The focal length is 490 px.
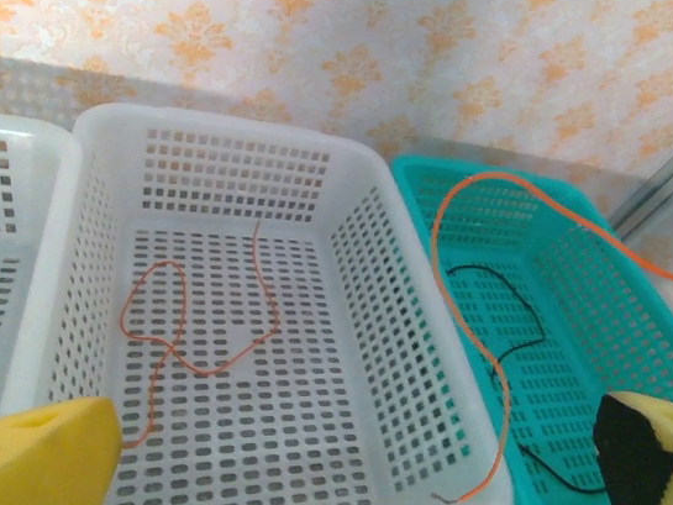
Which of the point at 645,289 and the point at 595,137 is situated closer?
the point at 645,289

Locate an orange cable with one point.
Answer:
(462,324)

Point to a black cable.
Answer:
(519, 295)

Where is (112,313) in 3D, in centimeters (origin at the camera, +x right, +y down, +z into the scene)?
(-17.1, 4.6, 37.7)

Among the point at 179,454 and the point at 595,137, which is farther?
the point at 595,137

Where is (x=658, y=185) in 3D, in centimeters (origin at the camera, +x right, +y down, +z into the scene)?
(44.8, -9.3, 65.6)

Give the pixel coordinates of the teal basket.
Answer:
[651,350]

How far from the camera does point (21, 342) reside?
9.55 inches

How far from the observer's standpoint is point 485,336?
0.501 meters

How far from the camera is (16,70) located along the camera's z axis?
15.21 inches

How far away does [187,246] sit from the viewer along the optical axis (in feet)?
1.463

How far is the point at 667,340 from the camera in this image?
1.482 feet

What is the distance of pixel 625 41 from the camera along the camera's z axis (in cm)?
48.1

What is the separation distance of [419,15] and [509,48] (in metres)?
0.106

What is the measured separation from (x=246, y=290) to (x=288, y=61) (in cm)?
20.7

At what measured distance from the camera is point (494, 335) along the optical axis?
1.662 feet

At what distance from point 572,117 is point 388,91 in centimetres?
23.5

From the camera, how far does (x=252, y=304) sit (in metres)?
0.432

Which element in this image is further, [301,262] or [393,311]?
[301,262]

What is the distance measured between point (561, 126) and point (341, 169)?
28.1 centimetres
